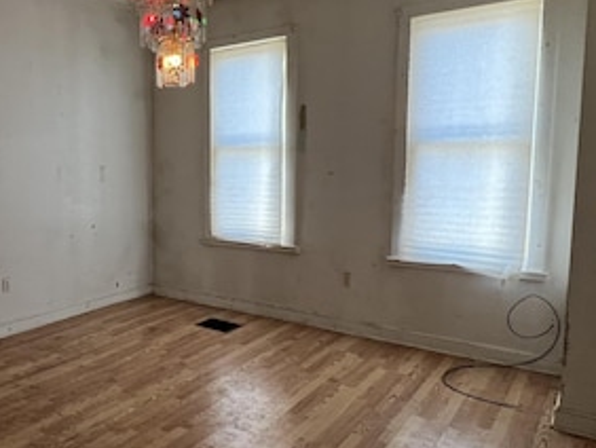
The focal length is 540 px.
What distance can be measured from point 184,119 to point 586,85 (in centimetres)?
317

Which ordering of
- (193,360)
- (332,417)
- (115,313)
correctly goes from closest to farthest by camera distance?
(332,417) < (193,360) < (115,313)

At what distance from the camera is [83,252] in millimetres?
4610

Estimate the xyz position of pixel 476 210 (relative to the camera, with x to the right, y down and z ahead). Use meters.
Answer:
(1.13, -0.09, 4.10)

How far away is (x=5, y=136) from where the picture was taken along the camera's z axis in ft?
12.4

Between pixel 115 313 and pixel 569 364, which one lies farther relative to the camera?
pixel 115 313

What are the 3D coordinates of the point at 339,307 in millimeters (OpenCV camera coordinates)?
(260, 681, 4581)

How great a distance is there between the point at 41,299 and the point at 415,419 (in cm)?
301

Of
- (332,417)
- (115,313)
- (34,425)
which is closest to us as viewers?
(34,425)

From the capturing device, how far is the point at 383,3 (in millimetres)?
4200

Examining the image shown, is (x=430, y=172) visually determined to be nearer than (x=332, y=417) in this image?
No

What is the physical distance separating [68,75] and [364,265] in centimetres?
294

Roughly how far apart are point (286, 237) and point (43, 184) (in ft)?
6.99

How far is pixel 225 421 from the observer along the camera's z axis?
2897mm

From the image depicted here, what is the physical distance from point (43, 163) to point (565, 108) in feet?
12.2

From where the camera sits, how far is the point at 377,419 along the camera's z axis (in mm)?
3112

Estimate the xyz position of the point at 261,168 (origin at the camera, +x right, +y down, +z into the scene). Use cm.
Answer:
(-38, -49, 476)

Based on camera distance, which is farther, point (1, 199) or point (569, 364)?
point (1, 199)

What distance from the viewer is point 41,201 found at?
13.6ft

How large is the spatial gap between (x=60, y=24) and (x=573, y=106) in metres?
3.74

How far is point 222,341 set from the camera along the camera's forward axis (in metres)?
4.18

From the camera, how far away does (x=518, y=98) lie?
392cm

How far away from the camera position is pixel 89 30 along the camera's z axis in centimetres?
449
